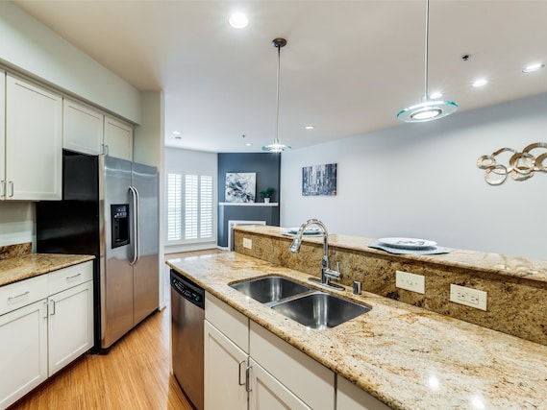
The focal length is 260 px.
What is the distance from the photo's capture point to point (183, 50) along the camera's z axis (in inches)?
90.5

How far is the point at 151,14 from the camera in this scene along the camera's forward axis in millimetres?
1860

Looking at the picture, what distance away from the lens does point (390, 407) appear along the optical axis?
0.68 meters

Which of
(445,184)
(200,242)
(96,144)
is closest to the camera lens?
(96,144)

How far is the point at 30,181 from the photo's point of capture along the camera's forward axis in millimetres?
1965

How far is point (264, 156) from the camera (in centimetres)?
711

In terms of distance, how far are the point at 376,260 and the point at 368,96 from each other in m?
2.72

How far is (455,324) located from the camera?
3.61 feet

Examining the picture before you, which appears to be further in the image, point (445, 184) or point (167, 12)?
point (445, 184)

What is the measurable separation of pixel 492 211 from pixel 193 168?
19.7 feet

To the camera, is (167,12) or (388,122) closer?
(167,12)

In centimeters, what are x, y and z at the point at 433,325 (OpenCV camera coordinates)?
(63, 48, 108)

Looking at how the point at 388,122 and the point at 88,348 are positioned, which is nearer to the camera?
the point at 88,348

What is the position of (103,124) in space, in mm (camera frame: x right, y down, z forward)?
(-1825, -863, 2690)

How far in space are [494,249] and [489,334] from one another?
352 cm

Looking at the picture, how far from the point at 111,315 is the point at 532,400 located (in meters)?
2.72

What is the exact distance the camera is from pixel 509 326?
1018mm

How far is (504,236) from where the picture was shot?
144 inches

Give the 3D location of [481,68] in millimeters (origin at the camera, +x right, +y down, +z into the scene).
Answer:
(2052, -1356, 2701)

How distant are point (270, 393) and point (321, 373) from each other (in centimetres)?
33

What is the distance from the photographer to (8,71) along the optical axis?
1.80 m

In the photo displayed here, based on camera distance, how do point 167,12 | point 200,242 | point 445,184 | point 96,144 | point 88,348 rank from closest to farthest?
point 167,12 < point 88,348 < point 96,144 < point 445,184 < point 200,242

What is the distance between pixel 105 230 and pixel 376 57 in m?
2.93
